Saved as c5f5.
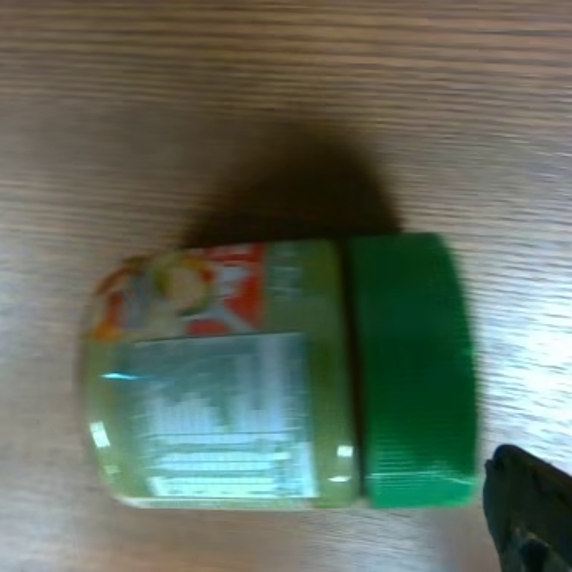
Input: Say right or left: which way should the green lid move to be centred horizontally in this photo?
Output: Left.
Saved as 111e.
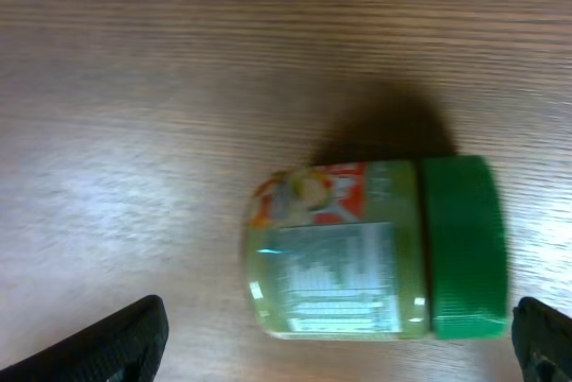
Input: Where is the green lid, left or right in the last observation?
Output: Right.
